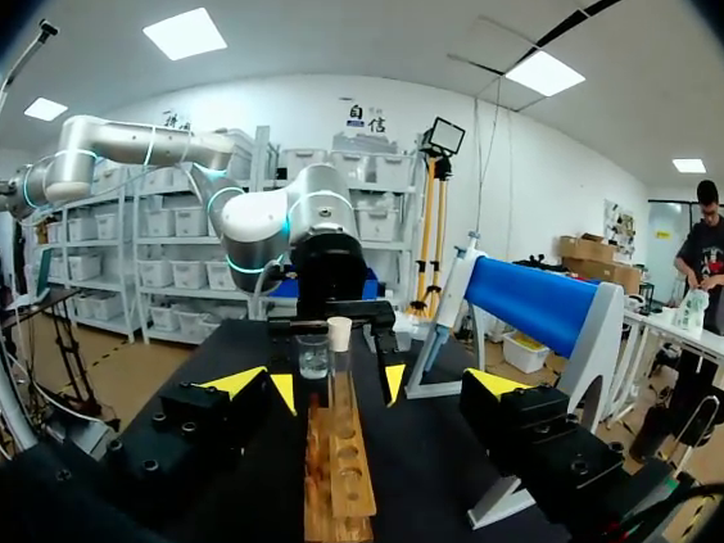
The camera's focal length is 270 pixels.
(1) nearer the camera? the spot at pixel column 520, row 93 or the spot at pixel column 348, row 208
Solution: the spot at pixel column 348, row 208
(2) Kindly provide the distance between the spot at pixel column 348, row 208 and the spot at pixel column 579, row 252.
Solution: 321 centimetres
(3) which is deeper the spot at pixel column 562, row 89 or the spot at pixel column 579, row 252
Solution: the spot at pixel column 579, row 252
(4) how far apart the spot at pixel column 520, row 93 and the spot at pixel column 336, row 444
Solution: 316 centimetres
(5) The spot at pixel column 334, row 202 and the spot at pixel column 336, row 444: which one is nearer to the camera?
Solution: the spot at pixel column 336, row 444
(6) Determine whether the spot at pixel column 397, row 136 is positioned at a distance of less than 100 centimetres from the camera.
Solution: no
